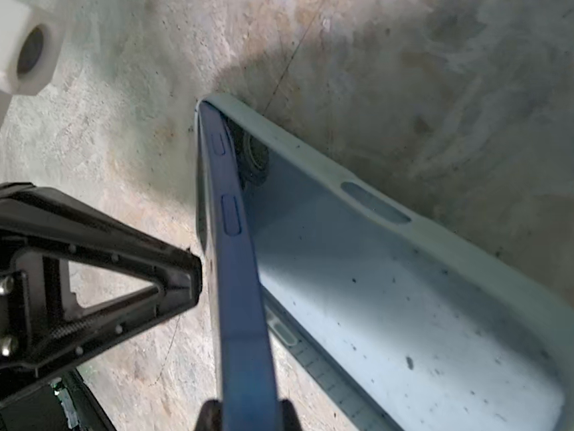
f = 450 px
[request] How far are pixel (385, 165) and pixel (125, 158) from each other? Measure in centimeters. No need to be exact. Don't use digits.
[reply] Eighteen centimetres
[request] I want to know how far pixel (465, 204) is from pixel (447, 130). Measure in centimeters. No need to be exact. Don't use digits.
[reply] Two centimetres
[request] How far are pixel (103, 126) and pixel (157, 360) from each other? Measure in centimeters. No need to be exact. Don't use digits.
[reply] Fifteen centimetres
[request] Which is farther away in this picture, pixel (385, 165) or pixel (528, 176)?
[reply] Pixel (385, 165)
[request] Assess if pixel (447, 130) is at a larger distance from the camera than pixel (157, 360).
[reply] No
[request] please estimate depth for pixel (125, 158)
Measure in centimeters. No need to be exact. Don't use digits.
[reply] Twenty-six centimetres
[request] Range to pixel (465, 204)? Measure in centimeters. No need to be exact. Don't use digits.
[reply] Thirteen centimetres
